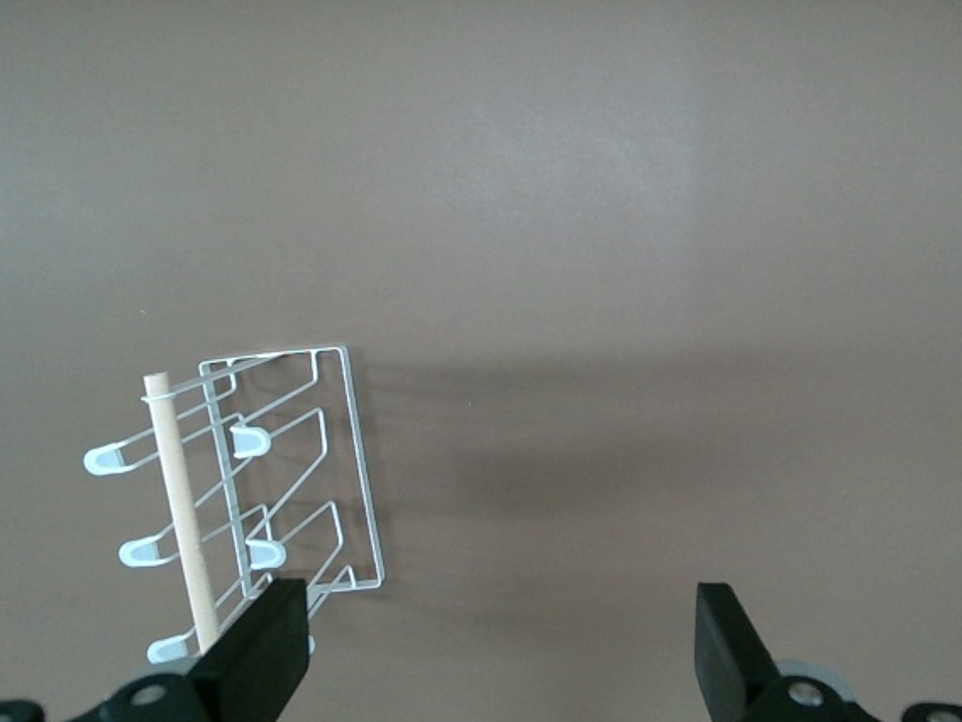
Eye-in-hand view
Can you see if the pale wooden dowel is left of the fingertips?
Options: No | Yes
Yes
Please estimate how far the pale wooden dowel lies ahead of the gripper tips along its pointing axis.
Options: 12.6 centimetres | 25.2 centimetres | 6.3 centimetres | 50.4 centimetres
25.2 centimetres
